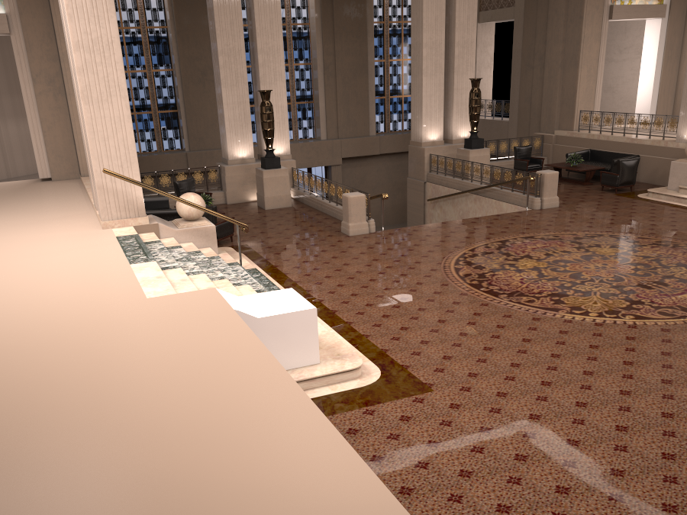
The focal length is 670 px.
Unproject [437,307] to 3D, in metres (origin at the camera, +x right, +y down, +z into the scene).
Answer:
(1.34, 0.71, 9.61)

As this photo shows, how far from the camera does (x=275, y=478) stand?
3903 mm

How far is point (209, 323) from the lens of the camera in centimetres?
655

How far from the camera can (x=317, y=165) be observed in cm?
2584

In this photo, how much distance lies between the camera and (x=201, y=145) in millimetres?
24325

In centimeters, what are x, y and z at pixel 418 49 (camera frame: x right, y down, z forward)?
(210, -579, 1975)

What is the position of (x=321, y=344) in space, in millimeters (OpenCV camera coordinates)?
(-262, 1046, 8030)

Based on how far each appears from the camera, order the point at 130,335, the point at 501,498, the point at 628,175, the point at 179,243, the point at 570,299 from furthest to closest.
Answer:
1. the point at 628,175
2. the point at 179,243
3. the point at 570,299
4. the point at 130,335
5. the point at 501,498

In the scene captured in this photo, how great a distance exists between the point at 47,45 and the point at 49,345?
39.0 ft

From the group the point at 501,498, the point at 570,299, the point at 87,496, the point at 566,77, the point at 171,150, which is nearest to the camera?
the point at 87,496

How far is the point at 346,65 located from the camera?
84.6 feet

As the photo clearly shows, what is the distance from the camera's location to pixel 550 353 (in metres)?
7.89

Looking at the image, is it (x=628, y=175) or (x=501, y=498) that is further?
(x=628, y=175)

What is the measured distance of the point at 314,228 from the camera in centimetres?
1480

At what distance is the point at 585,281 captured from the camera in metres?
10.5

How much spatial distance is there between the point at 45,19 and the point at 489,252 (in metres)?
11.2

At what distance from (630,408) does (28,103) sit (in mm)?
14679

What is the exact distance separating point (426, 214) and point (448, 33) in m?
5.08

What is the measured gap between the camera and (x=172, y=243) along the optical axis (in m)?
11.0

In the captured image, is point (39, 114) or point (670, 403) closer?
point (670, 403)

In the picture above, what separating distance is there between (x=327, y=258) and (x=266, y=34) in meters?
7.92

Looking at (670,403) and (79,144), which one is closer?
(670,403)

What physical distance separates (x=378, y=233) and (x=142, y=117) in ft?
43.5
